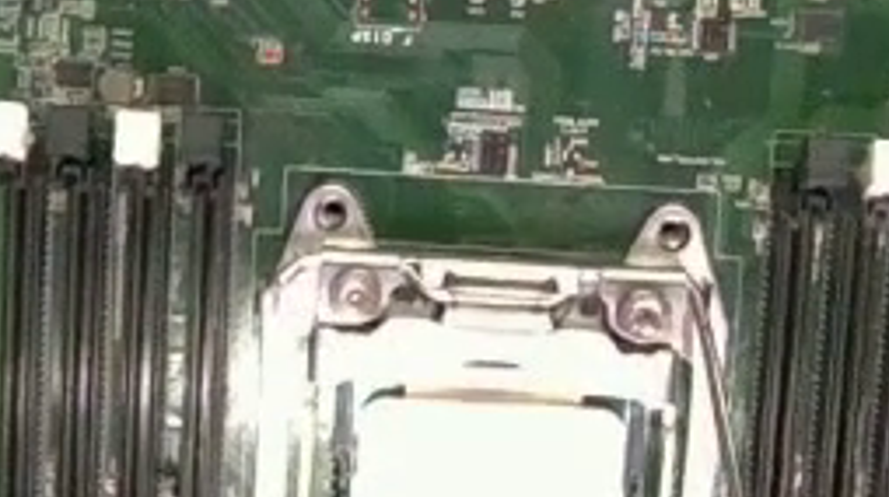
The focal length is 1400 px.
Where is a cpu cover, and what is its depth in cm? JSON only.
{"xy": [495, 292], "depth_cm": 22.3}
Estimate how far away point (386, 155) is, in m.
0.227
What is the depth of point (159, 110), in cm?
21.9
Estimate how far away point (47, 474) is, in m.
0.230
